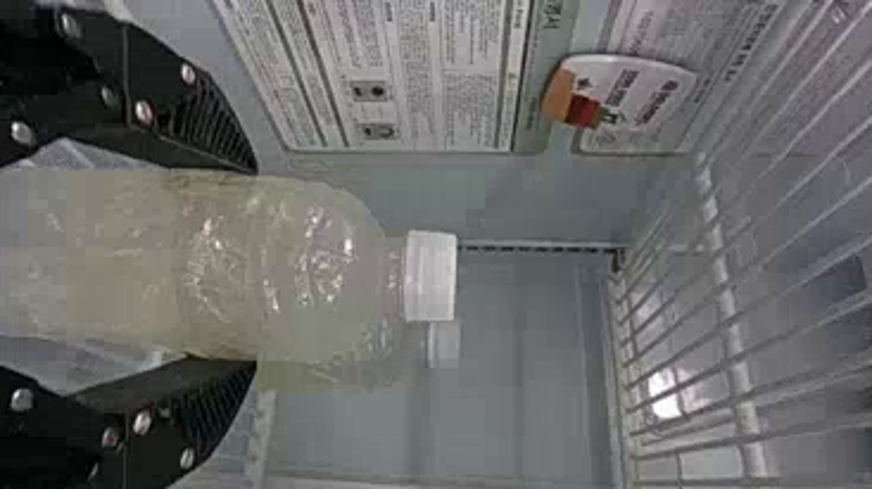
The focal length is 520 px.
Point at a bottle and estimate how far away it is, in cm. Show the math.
Position in the image: (212, 264)
Edge pixels: (210, 358), (235, 177)
Size in pixels = sqrt((235 - 210)^2 + (358 - 177)^2) = 183 px
True size ≈ 6.3 cm
Distance = focal length * true size / size in pixels = 520 * 6.3 / 183 = 17.9 cm
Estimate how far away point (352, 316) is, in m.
0.18
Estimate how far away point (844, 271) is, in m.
0.42
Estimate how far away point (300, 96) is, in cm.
28.2
